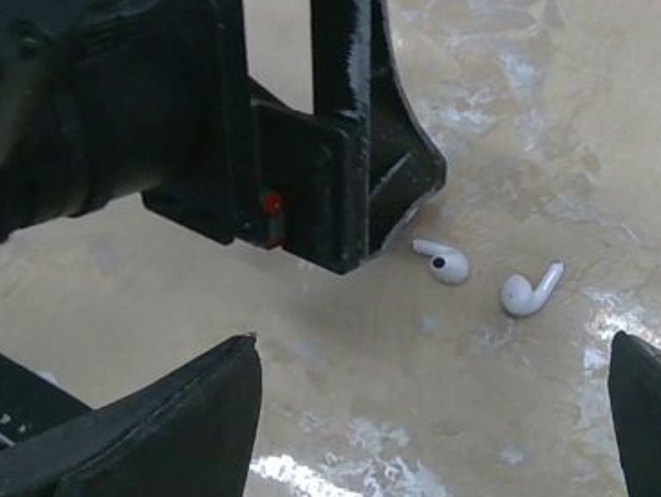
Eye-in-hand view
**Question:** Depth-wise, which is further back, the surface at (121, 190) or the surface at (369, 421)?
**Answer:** The surface at (369, 421).

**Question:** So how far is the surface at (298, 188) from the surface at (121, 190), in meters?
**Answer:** 0.053 metres.

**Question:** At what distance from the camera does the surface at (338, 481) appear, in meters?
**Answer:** 0.317 metres.

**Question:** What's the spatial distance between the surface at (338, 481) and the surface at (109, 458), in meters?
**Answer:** 0.245 metres.

